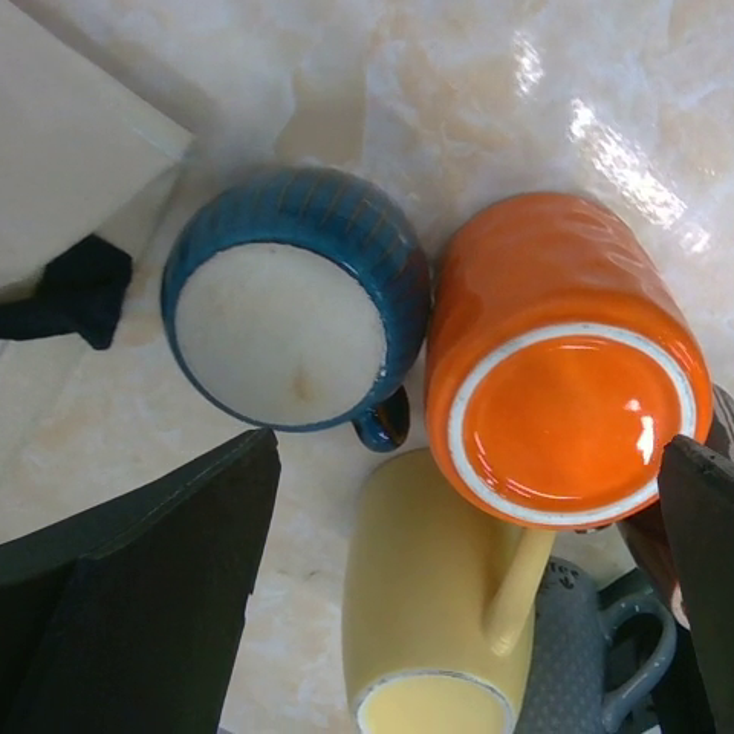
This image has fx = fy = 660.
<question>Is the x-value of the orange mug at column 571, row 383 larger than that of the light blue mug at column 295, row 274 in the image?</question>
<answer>yes</answer>
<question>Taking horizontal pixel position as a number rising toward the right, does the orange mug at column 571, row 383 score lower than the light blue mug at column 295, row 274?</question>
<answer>no</answer>
